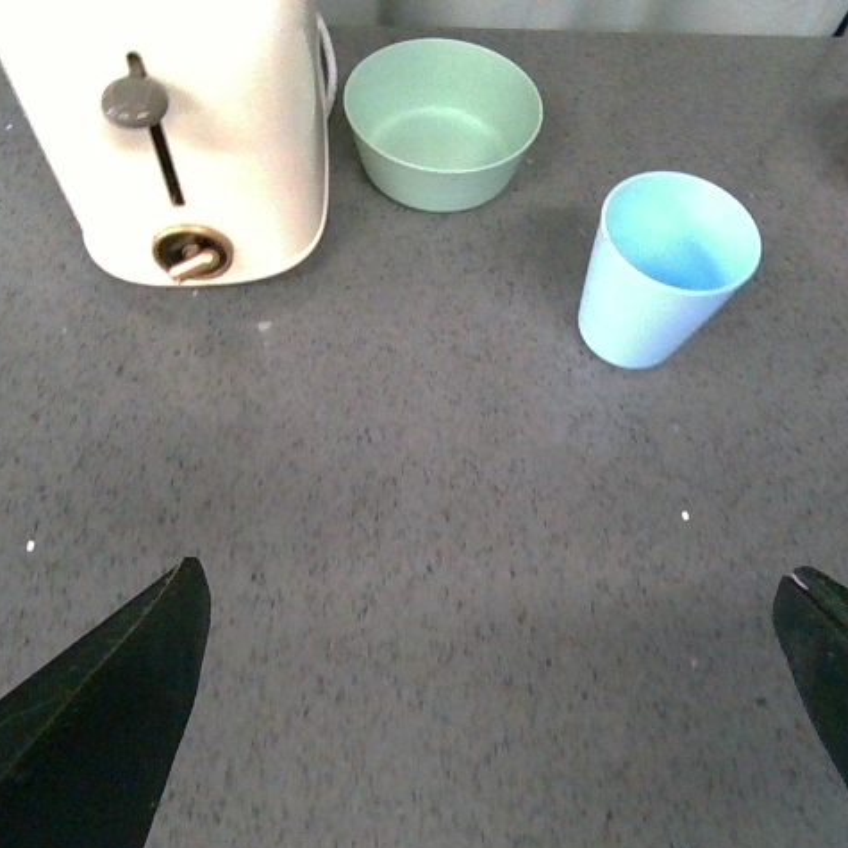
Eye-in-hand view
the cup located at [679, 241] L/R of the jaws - Right
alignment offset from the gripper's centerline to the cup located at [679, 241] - Right by 13 cm and down by 3 cm
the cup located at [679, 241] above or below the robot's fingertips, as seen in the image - Above
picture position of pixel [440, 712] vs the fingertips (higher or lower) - Lower
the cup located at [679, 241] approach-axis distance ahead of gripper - 30 cm
